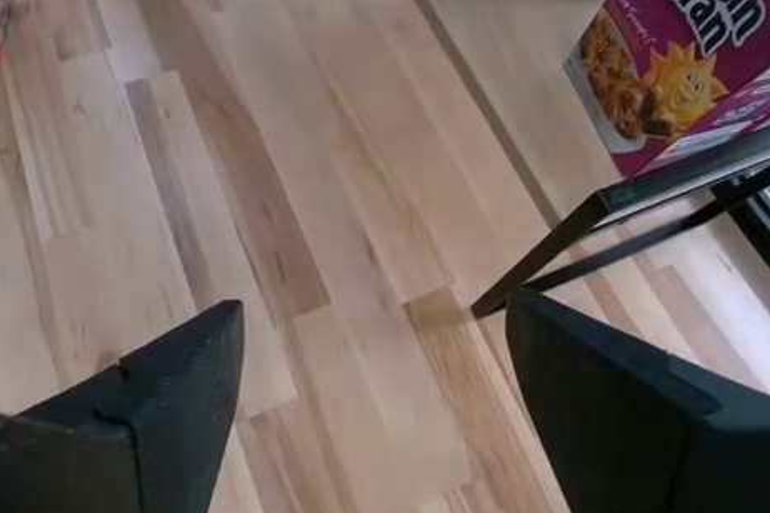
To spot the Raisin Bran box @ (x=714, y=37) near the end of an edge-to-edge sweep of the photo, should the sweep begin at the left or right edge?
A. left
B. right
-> A. left
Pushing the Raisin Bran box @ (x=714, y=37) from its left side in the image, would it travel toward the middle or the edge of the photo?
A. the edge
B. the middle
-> A. the edge
